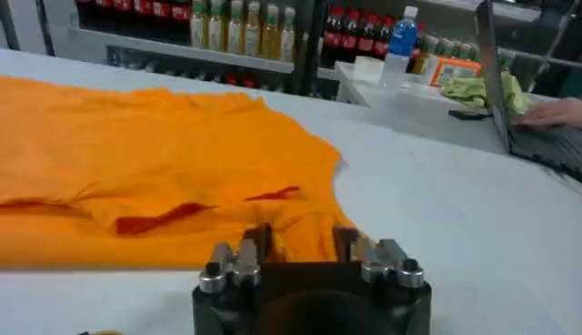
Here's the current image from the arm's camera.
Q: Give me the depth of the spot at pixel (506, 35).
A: Approximately 127.5 centimeters
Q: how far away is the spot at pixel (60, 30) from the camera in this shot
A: Approximately 116.1 centimeters
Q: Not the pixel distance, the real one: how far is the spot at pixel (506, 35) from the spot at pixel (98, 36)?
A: Approximately 167.8 centimeters
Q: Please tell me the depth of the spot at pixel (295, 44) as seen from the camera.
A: Approximately 119.4 centimeters
